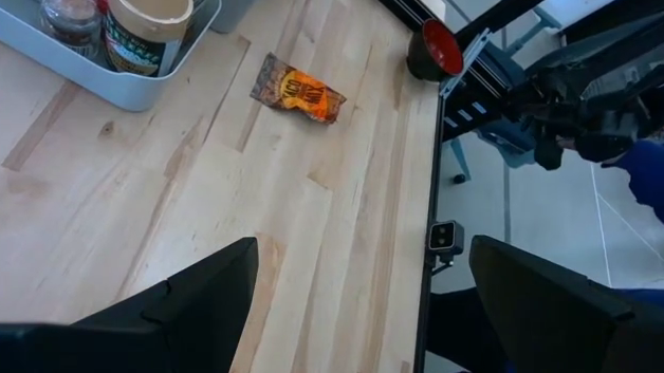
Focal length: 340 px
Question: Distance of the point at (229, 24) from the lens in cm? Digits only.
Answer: 42

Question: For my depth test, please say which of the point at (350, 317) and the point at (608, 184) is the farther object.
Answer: point at (608, 184)

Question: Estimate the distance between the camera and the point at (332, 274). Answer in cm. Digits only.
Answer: 43

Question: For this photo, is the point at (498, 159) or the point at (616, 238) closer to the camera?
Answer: point at (498, 159)

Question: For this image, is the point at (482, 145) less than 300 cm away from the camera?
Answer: Yep

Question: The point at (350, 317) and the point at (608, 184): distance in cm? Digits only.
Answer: 450

